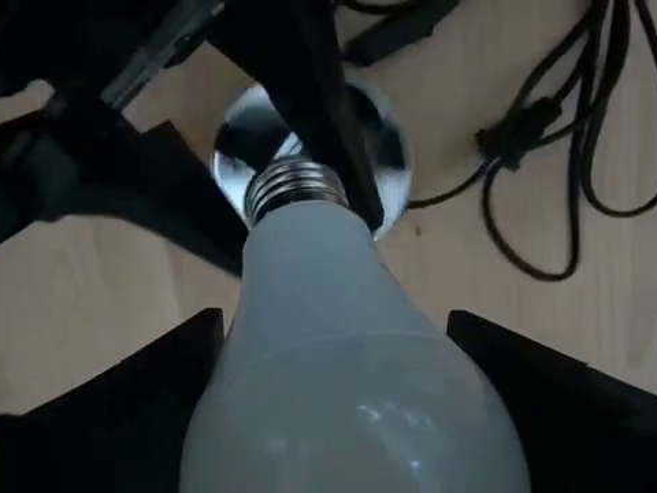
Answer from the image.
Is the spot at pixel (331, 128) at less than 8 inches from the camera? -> Yes
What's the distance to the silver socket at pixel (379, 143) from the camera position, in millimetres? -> 219
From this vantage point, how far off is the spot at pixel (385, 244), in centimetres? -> 24.9
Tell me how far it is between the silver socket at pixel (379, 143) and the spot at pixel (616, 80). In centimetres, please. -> 12.0
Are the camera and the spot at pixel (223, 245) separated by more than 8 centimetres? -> Yes
